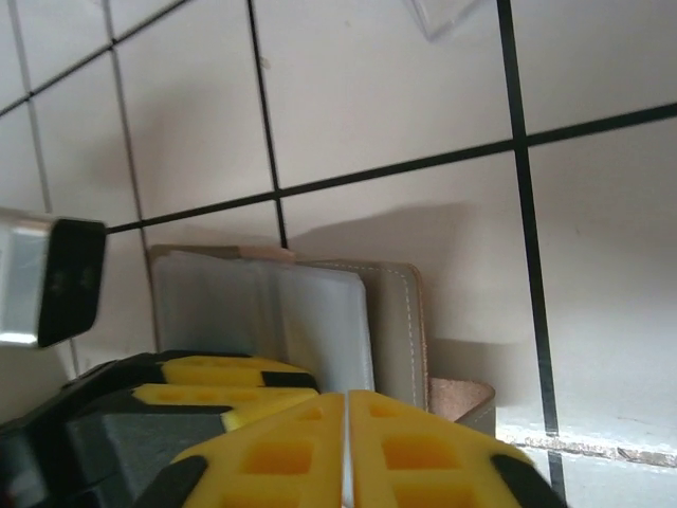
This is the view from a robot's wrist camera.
> What distance is the point at (x=58, y=248) from the camera at?
135 millimetres
> Between the point at (x=384, y=439) and the point at (x=186, y=148), what's the distance?
184 millimetres
> From the camera's point of view, which is nearer: the point at (x=186, y=148) or the point at (x=608, y=405)?
the point at (x=608, y=405)
> how far away is the point at (x=156, y=360) from the camera in this shot
169 millimetres
> What's the camera's distance to the point at (x=609, y=82)?
118 millimetres
